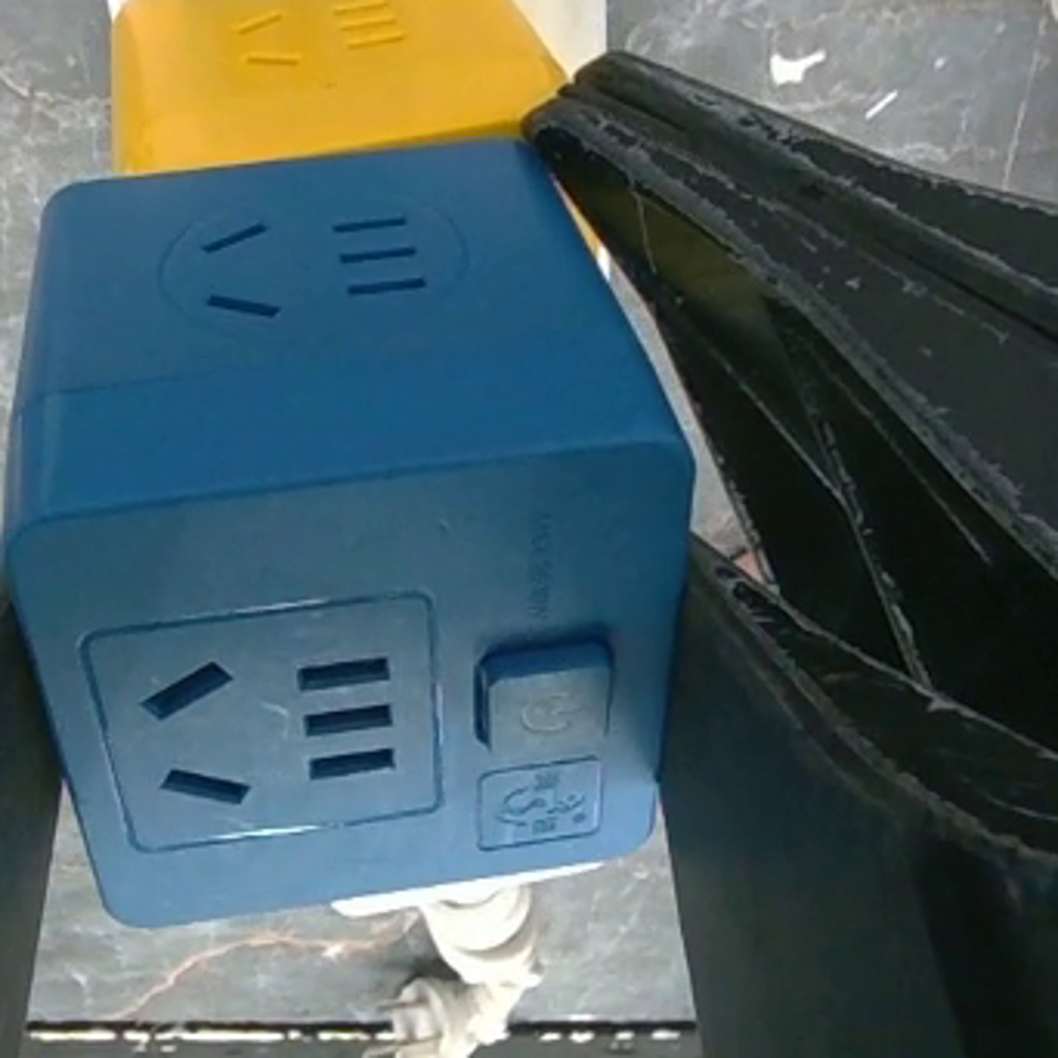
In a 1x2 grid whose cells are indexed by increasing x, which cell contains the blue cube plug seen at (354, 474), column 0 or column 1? column 0
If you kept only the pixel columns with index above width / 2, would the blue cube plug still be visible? no
